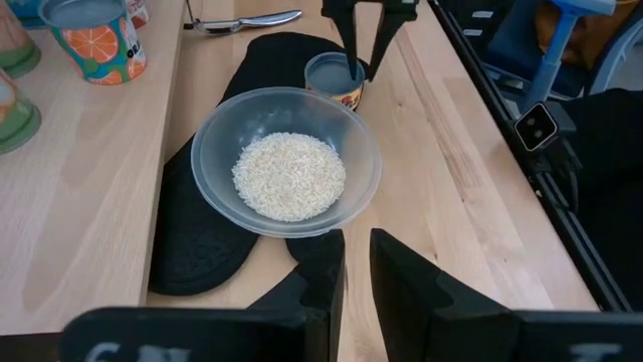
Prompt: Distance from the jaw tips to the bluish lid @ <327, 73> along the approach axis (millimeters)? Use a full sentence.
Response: The forward offset of the bluish lid @ <327, 73> from the gripper's fingertips along the gripper's axis is 279 mm.

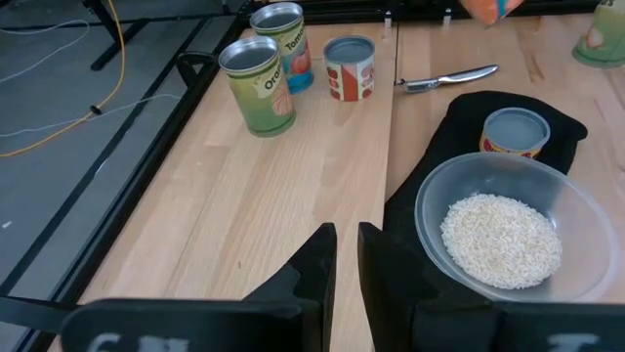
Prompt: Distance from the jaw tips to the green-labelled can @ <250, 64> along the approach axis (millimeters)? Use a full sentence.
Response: The forward offset of the green-labelled can @ <250, 64> from the gripper's fingertips along the gripper's axis is 289 mm.

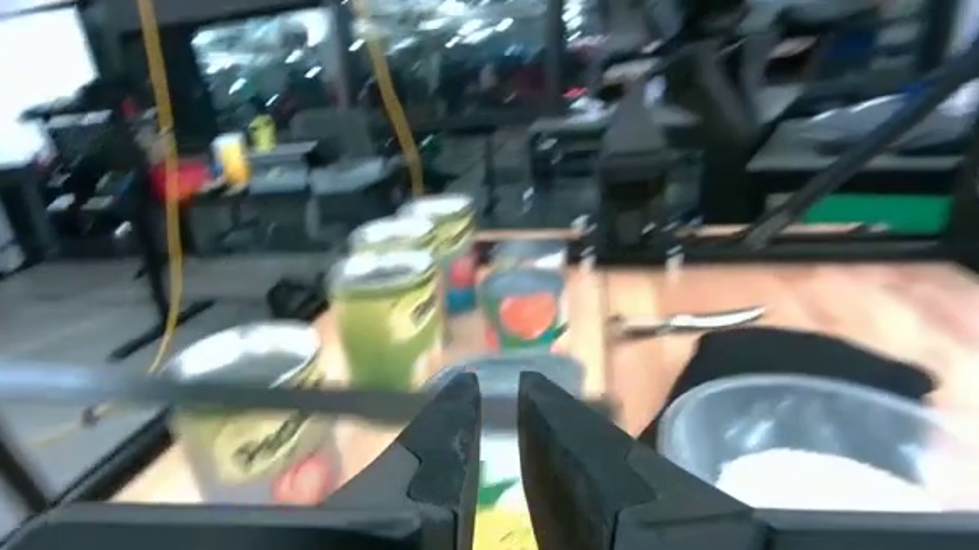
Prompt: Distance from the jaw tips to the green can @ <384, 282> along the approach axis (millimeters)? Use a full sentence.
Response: The forward offset of the green can @ <384, 282> from the gripper's fingertips along the gripper's axis is 206 mm.

